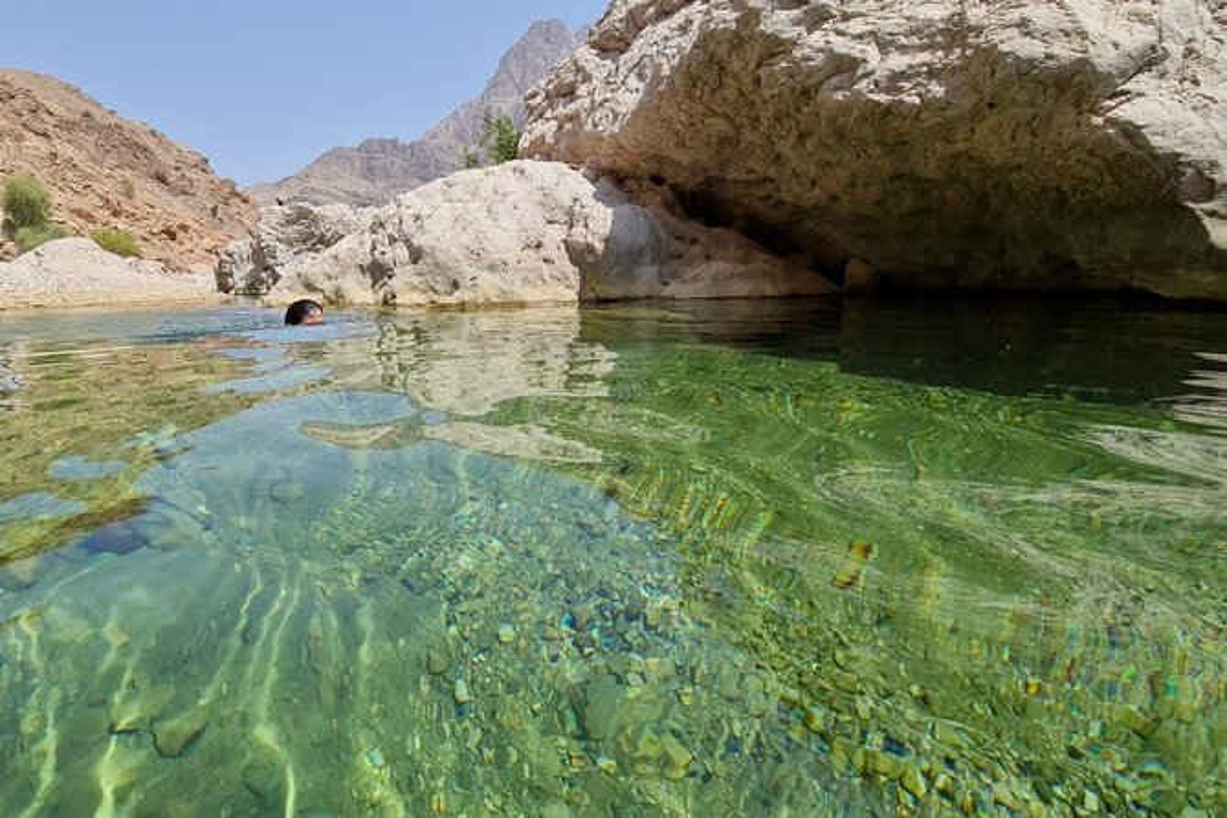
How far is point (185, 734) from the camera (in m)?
1.061
